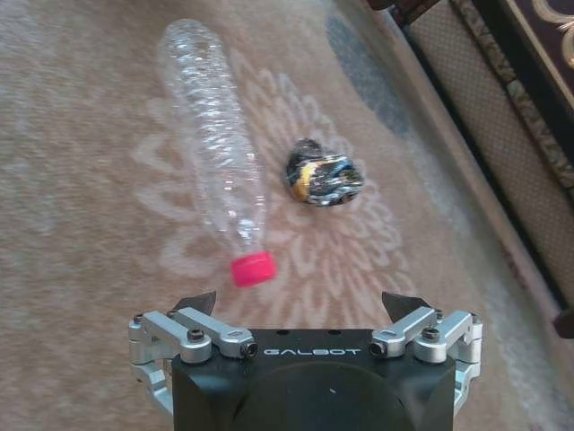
Can you estimate how wide the small dark wrapper actually is?
1: 9 cm
2: 6 cm
3: 14 cm
4: 4 cm
1: 9 cm
Which of the small dark wrapper and the red cap is at the front, depth-wise?
1: the small dark wrapper
2: the red cap
2: the red cap
